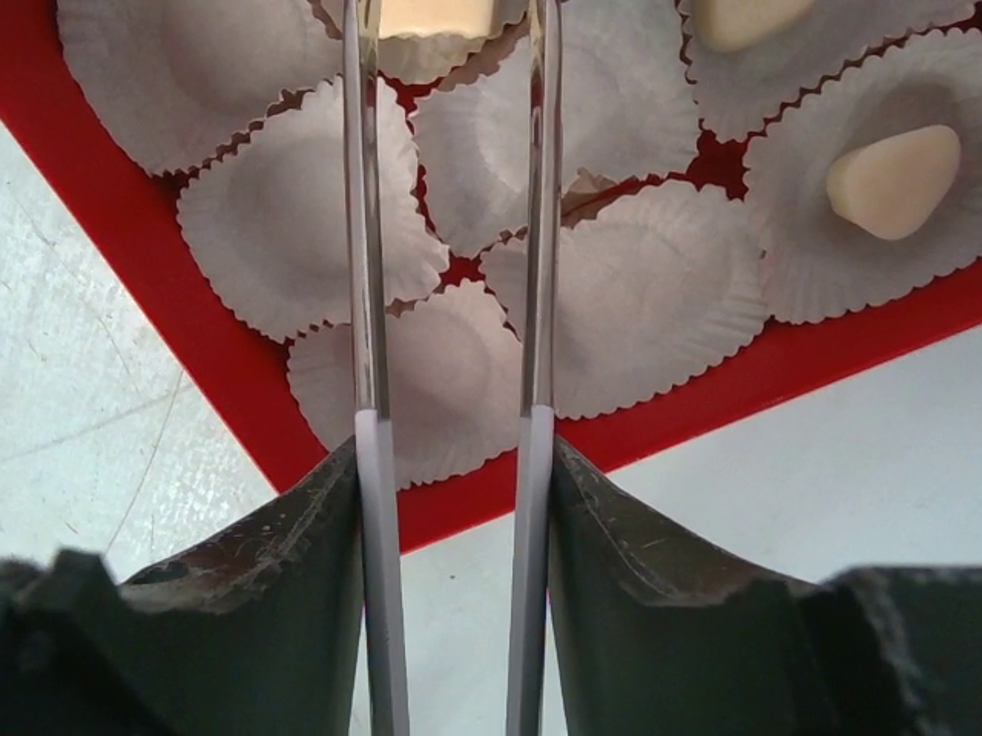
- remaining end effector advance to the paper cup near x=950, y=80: 4.0 in
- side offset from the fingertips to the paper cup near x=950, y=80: right by 5.6 in
